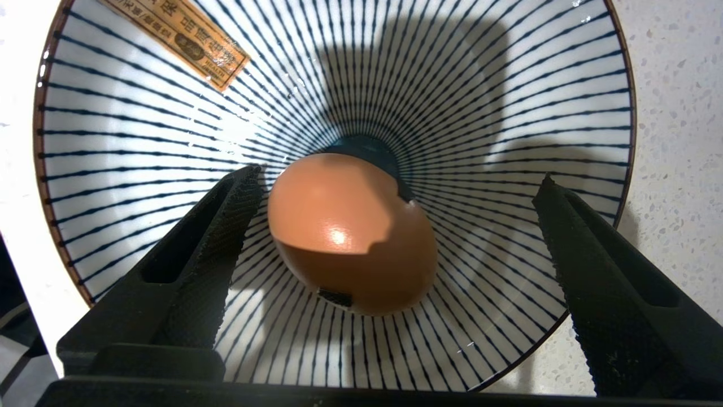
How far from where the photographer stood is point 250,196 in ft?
0.384

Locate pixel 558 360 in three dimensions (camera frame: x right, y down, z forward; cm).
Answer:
(9.1, 7.3, 16.9)

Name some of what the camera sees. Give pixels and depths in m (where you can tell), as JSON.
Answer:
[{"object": "striped dish", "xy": [142, 146], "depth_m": 0.108}, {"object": "egg", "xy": [349, 231]}, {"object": "tan label", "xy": [178, 41], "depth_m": 0.102}]

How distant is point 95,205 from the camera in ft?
0.339

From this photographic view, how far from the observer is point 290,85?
4.58 inches

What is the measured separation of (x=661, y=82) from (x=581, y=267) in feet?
0.382

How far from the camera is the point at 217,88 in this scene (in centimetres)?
11.1

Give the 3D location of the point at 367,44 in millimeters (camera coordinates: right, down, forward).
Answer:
(1, -50, 116)

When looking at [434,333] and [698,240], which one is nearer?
[434,333]

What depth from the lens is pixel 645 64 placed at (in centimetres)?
15.0

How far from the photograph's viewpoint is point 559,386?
0.562 ft

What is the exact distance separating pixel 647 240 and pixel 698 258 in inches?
1.39

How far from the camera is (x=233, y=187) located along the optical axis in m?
0.104

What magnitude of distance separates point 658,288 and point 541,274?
0.063m

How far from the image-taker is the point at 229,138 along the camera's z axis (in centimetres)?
11.8

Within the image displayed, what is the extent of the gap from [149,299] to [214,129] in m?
0.062

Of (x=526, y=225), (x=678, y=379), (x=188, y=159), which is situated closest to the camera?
(x=678, y=379)

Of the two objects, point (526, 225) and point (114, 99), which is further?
point (526, 225)
